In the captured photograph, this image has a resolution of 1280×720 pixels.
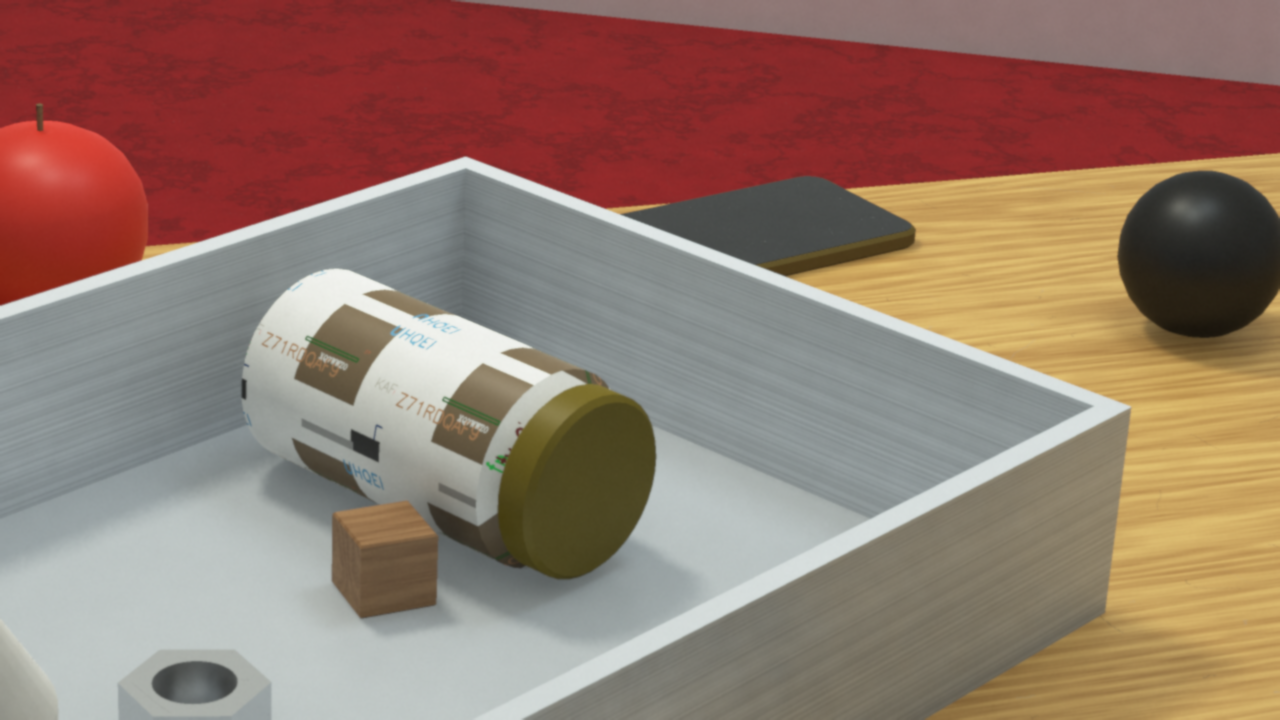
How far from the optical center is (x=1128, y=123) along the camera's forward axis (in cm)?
434.3

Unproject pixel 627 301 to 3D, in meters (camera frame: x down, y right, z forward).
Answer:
(-0.021, -0.005, 1.100)

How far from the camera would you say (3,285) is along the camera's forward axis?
1.140 meters

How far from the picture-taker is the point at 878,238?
1277 mm

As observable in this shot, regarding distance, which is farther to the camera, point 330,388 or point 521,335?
point 521,335

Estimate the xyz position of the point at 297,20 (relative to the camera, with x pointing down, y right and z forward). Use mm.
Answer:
(-512, -517, 4582)

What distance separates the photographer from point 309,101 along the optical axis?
425.2 cm

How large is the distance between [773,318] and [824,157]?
3.114 m

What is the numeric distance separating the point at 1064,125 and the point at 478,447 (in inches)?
135.25

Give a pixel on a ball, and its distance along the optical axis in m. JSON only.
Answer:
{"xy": [1201, 254], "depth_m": 1.176}

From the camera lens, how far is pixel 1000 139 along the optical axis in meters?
4.253

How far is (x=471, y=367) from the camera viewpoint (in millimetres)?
986

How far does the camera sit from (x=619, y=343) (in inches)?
43.65

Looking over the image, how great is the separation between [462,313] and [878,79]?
3354 millimetres

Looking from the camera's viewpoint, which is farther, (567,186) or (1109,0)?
(1109,0)

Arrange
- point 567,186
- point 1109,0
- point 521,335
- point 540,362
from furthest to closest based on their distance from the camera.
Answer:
1. point 1109,0
2. point 567,186
3. point 521,335
4. point 540,362

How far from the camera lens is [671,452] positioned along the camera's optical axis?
42.88 inches

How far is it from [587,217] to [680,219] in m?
0.186
